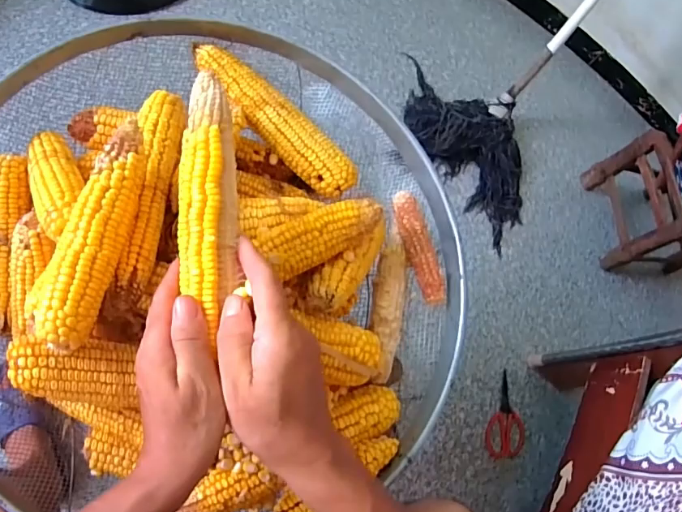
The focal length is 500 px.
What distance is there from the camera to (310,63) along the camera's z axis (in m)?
0.503

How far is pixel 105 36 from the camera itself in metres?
0.422

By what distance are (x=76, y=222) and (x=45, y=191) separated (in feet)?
0.212

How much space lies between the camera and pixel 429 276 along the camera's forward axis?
1.605ft

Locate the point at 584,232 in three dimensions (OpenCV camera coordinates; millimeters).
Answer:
(645, -72, 1203)

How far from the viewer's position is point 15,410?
24.75 inches

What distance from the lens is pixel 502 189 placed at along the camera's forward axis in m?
1.109

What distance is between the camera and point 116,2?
102.8 centimetres

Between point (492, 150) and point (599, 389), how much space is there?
571 mm

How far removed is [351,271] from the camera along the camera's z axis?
43.9cm

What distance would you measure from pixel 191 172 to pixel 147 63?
2.639ft

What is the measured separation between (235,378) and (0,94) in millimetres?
347

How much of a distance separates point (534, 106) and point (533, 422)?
81.4 centimetres

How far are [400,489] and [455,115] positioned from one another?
79.3 cm

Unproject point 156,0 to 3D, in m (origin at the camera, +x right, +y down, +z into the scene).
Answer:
(-0.411, -0.626, 1.030)

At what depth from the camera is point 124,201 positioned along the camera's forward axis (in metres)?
0.330

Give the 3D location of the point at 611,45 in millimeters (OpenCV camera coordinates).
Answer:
(897, -680, 1341)

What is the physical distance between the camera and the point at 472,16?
1339 mm
